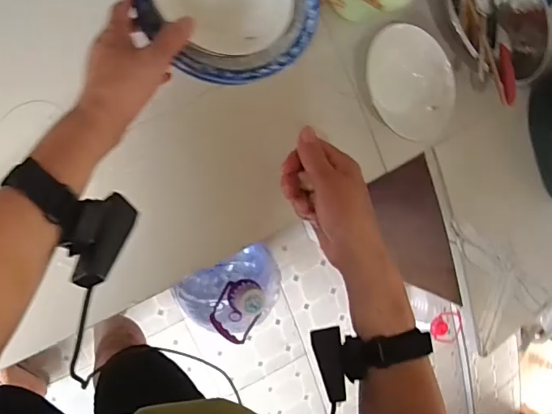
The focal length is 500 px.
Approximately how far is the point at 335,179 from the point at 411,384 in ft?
0.642

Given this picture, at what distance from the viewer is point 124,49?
37.5 cm

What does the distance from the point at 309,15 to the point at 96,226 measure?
12.53 inches

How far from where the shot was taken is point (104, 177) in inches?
19.72

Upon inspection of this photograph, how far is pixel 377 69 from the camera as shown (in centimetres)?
56.5

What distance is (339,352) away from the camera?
443mm

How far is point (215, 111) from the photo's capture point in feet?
1.818

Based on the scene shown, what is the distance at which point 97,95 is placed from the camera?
0.351 metres

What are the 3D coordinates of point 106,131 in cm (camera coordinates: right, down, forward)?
(-12.5, -5.8, 35.6)

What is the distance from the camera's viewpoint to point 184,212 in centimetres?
54.9

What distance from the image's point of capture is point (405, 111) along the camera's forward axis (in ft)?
1.979

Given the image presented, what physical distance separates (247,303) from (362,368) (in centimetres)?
56.0

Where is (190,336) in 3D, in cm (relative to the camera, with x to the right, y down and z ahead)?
(-23.9, 37.3, 139.1)

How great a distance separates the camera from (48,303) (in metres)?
0.480

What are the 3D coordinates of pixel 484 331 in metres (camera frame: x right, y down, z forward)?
(0.356, 0.191, 0.754)
